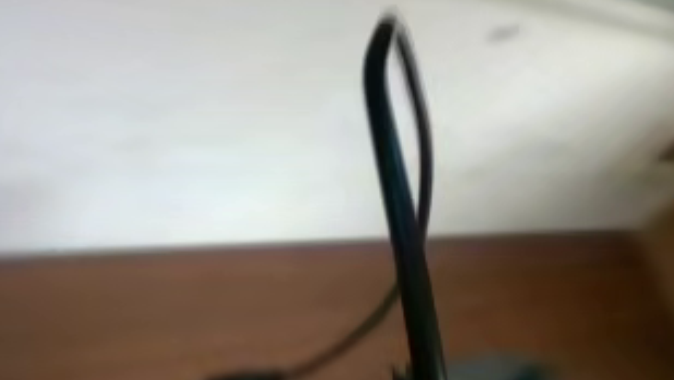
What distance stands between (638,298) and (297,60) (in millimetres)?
738

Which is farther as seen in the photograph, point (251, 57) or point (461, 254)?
point (461, 254)

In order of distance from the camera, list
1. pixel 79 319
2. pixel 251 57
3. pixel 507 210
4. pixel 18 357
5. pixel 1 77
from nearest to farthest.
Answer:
pixel 1 77 → pixel 251 57 → pixel 18 357 → pixel 79 319 → pixel 507 210

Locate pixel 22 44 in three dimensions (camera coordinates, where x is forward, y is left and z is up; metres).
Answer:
(0.461, 0.187, 0.088)

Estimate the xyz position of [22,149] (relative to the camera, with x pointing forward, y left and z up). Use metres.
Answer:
(0.538, 0.217, 0.029)

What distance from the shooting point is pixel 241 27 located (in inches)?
19.81

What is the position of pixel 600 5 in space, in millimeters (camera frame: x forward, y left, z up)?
(609, -238, 167)

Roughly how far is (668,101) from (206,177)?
1.730 ft

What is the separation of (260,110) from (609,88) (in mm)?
379

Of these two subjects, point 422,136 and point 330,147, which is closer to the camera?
point 330,147

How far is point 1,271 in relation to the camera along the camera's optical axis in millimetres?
653

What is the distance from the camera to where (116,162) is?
58.1 cm

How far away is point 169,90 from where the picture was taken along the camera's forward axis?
53.3cm

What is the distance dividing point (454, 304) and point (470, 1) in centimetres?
42.7

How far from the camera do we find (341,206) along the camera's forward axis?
2.424 feet

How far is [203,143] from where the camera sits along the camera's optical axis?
0.59 meters

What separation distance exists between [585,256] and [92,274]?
27.26 inches

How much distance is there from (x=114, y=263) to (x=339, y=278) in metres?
0.23

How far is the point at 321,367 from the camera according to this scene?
0.73 meters

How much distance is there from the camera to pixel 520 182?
839mm

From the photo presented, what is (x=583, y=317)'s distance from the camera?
95.2cm

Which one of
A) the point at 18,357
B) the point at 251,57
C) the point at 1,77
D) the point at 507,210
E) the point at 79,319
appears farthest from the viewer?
the point at 507,210
